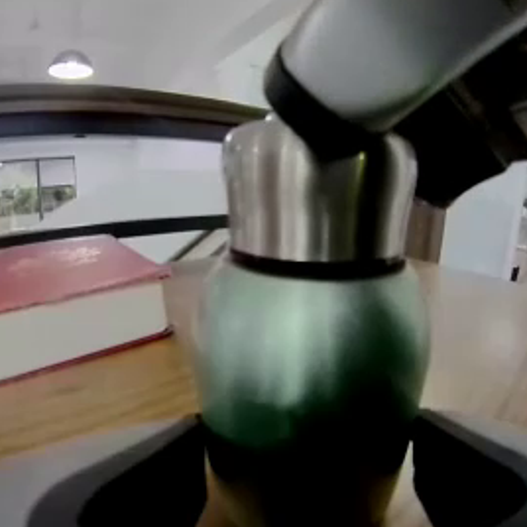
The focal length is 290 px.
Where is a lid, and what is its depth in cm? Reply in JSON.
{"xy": [293, 209], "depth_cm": 6.6}
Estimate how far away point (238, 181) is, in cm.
7.1
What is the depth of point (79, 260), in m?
0.258
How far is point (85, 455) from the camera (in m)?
0.063
